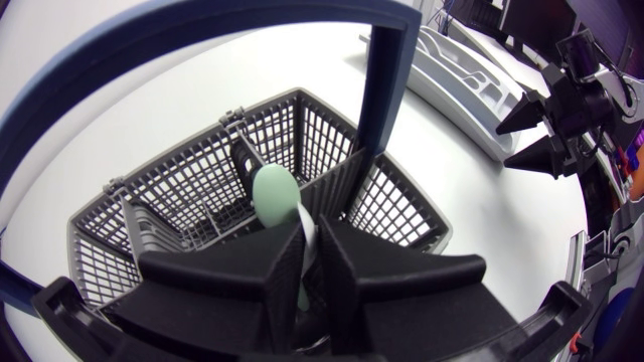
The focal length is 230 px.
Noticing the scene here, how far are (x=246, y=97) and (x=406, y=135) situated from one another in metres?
0.254

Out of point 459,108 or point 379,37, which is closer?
point 379,37

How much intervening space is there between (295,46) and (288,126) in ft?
1.169

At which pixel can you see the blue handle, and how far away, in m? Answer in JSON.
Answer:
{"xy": [387, 91], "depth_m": 0.094}

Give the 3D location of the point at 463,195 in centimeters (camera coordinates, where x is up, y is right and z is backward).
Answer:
(-4.2, 20.3, -25.7)

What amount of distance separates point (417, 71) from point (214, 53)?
1.377 feet

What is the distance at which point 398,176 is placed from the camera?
0.434 feet

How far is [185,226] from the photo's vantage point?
7.20 inches

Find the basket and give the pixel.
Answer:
[181,172]

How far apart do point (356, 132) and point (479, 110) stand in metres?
0.354

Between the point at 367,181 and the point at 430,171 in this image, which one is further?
the point at 430,171

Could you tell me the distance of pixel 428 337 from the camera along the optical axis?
3.1cm

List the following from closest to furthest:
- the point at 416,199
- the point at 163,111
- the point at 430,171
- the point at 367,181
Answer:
the point at 416,199 < the point at 367,181 < the point at 430,171 < the point at 163,111

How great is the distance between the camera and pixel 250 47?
17.74 inches

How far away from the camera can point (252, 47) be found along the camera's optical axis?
1.480 ft

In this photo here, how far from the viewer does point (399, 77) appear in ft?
0.290

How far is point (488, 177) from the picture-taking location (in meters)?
0.276

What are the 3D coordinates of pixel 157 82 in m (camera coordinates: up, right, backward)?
(0.170, -0.324, -0.375)

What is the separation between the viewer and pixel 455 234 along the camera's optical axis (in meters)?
0.225

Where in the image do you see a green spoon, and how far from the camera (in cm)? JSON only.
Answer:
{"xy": [274, 196], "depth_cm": 11.1}
